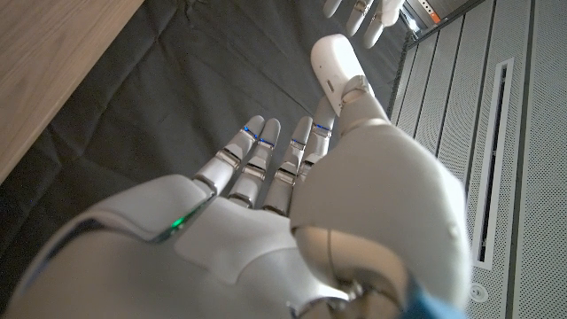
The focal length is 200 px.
closest to lens, point [63, 145] or point [438, 151]:
Point [63, 145]
lens-to-point [112, 132] distance:
0.389m
point-to-point distance point [112, 132]–point [63, 145]:
0.074m
